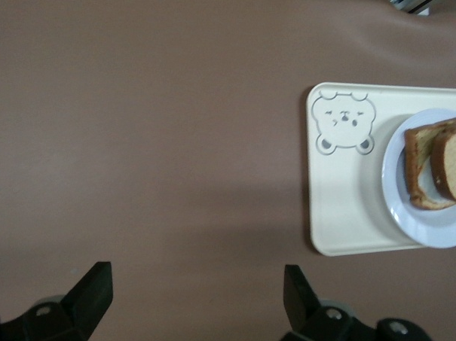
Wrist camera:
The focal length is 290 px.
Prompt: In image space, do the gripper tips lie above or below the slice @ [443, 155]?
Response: below

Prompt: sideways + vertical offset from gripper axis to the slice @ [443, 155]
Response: 33.1 centimeters to the right; 6.1 centimeters up

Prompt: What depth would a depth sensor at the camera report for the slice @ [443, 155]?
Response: 41.1 centimeters

